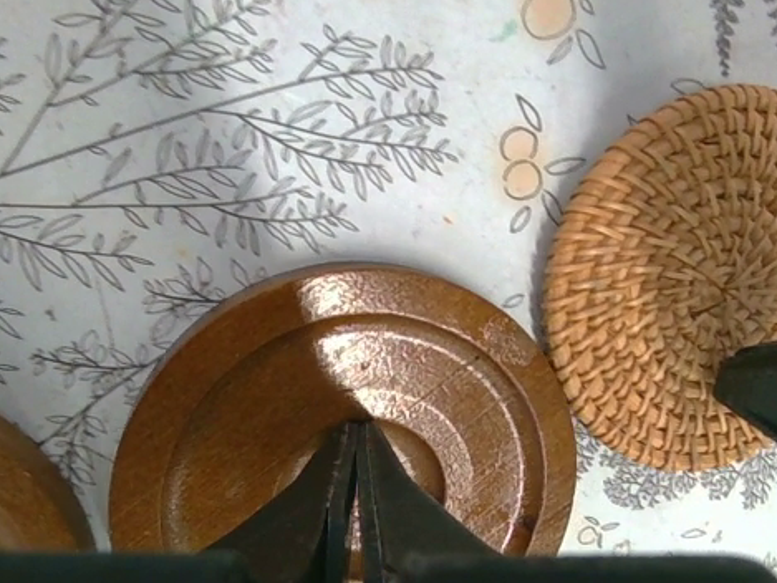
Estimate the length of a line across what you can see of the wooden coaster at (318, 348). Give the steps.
Actual size ≈ 9.7 cm
Opposite edges: (139, 406), (568, 411)
Size in the image = √((568 − 139)² + (411 − 406)²) = 429 px
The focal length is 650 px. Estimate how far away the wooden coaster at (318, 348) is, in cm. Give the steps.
Depth = focal length × actual size / size in the image = 650 × 9.7 / 429 = 14.7 cm
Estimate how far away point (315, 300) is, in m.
0.133
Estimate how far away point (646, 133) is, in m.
0.148
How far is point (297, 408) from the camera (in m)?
0.142
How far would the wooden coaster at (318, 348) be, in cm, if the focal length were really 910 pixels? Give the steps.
Depth = focal length × actual size / size in the image = 910 × 9.7 / 429 = 20.6 cm
